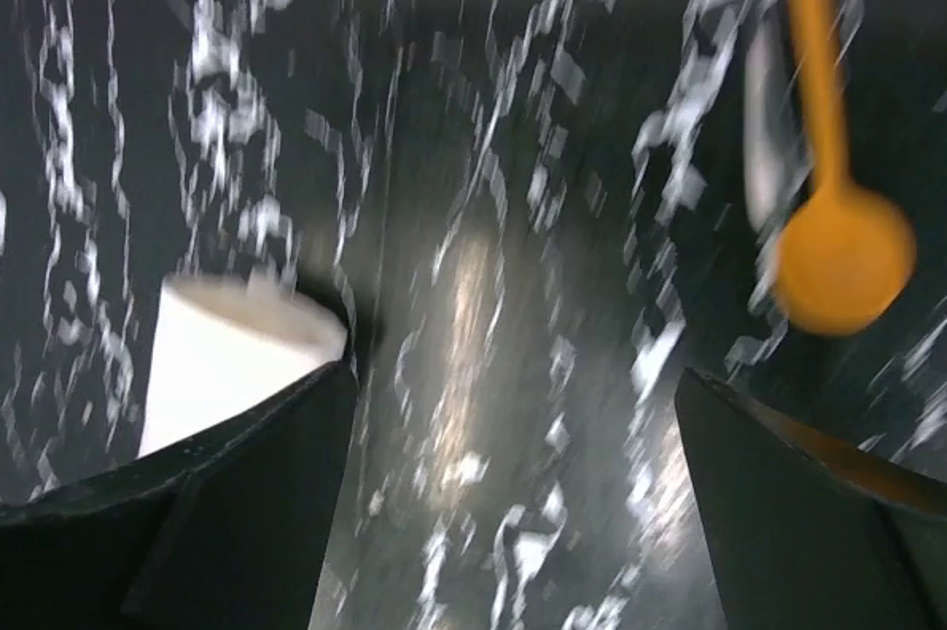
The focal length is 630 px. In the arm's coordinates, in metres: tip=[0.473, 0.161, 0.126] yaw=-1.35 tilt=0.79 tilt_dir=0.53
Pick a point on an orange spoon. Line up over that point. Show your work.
Orange spoon: pixel (847, 245)
Going straight down, the gripper lands at: (594, 314)
Error right in the image ≈ 0.090 m
Error up in the image ≈ 0.028 m
Image right, in the arm's axes = (cos(yaw), sin(yaw)) = (cos(-1.35), sin(-1.35)) = (0.219, -0.976)
Image up, in the arm's axes = (-sin(yaw), cos(yaw)) = (0.976, 0.219)
Move = error right · image right + error up · image up = 0.090 · (0.219, -0.976) + 0.028 · (0.976, 0.219) = (0.047, -0.082) m
Goal = tip + move = (0.473, 0.161) + (0.047, -0.082) = (0.520, 0.079) m
Length of the move = √(0.047² + (-0.082)²) = 0.095 m
Lined up already (within 0.02 m)? 0.095 ≥ 0.02, so no
